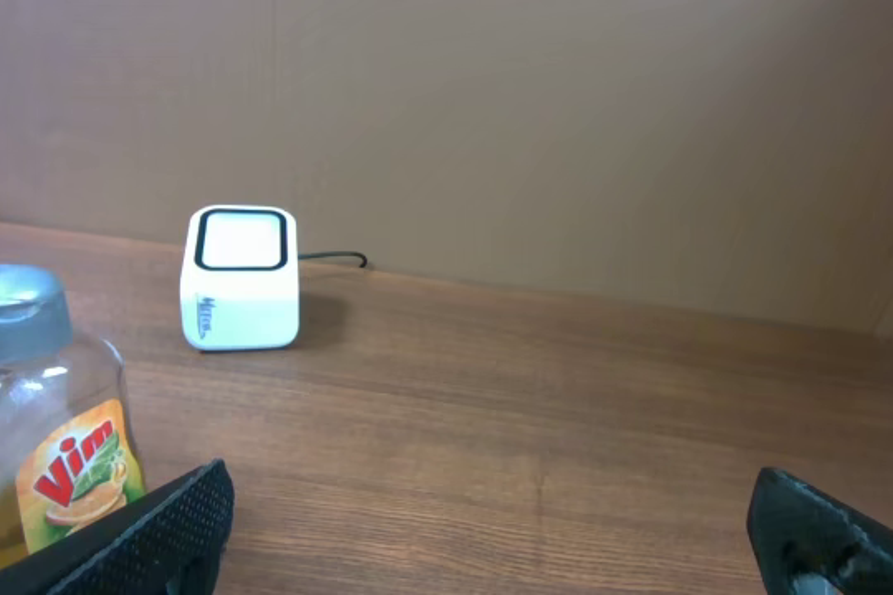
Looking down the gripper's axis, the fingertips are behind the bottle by 8.2cm.
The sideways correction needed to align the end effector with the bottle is 16.4cm left.
